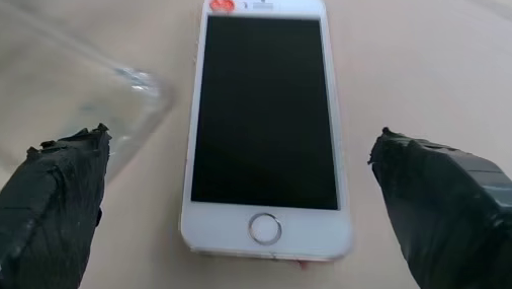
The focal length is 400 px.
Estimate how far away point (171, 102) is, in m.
0.16
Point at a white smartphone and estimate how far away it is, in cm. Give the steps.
Pixel: (264, 123)
Edge pixels: (191, 118), (338, 129)
Apparent span = sqrt((338 - 191)**2 + (129 - 118)**2) = 147 px
True span ~ 5.4 cm
Depth = focal length * true span / apparent span = 400 * 5.4 / 147 = 14.7 cm
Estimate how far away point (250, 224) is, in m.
0.13
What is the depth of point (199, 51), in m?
0.16
